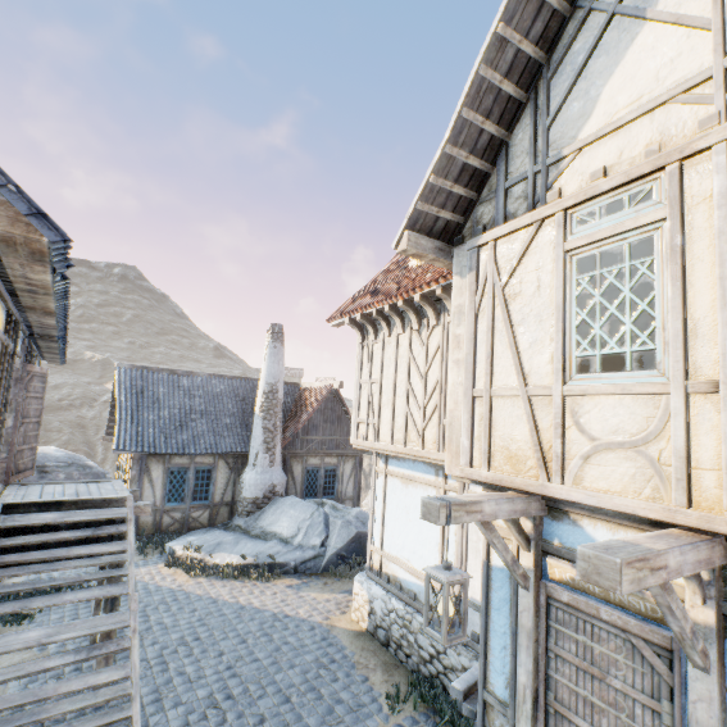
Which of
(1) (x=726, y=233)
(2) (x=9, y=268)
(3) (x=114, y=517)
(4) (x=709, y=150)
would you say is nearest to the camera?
(1) (x=726, y=233)

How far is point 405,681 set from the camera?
23.8 feet

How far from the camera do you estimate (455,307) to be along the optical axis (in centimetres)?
546

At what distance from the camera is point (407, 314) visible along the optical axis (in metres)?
8.40

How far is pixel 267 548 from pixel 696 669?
1170 centimetres

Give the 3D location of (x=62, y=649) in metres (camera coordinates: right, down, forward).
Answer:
(-5.63, 5.36, 7.58)

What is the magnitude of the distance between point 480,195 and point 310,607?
9.67 metres

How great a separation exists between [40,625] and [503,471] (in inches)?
393

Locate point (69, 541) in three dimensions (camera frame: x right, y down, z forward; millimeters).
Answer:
(-4674, 2848, 6490)

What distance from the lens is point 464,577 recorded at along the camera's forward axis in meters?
3.34

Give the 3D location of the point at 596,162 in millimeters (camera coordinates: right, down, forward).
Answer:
(2387, -2051, 4231)

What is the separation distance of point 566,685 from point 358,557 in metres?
9.52

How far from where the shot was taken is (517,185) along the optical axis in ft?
16.7

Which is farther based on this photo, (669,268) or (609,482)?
(609,482)

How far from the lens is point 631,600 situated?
11.0ft

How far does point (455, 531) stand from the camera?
24.0 feet

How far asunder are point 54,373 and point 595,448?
6862cm

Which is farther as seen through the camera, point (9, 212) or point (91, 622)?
point (91, 622)

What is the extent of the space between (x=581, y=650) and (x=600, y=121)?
5.14 meters

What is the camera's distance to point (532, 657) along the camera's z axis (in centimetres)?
397

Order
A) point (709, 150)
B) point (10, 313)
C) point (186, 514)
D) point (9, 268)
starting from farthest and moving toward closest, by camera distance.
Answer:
point (186, 514) > point (10, 313) > point (9, 268) > point (709, 150)

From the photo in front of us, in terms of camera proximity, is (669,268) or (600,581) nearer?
(600,581)

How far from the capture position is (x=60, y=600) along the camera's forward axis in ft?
17.3
